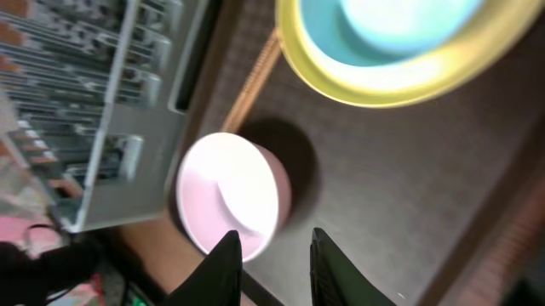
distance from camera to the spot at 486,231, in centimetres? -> 18.5 cm.
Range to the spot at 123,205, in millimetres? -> 333 mm.
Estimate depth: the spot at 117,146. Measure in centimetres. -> 30.1 cm.
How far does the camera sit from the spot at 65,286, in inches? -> 15.3 in.
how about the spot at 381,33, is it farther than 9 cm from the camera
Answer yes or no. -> Yes.
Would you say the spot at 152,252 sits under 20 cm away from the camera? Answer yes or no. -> No.
